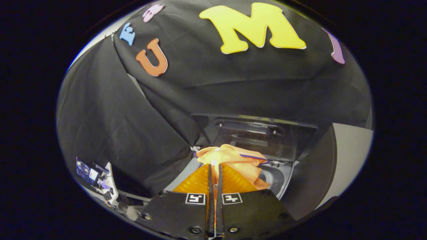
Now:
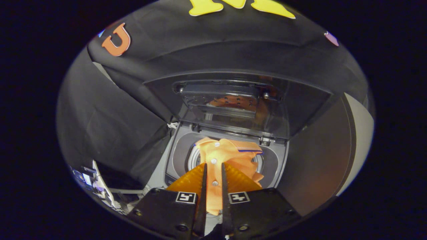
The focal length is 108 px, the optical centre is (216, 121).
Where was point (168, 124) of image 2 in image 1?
[191, 147]
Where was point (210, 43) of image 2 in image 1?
[238, 81]
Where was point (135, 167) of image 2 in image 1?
[150, 178]
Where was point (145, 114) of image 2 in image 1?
[172, 134]
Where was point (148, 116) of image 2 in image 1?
[174, 137]
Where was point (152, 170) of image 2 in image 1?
[166, 184]
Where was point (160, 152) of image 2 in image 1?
[179, 170]
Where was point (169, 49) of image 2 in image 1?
[203, 82]
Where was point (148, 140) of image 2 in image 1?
[170, 158]
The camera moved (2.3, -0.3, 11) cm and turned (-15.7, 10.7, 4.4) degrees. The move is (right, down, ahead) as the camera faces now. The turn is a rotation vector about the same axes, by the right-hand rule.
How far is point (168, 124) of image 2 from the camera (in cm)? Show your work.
In image 1: (191, 147)
Lens distortion: too large to triangulate
Estimated depth: about 114.2 cm
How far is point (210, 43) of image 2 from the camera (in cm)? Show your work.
In image 1: (238, 81)
Lens distortion: too large to triangulate
Estimated depth: about 32.0 cm
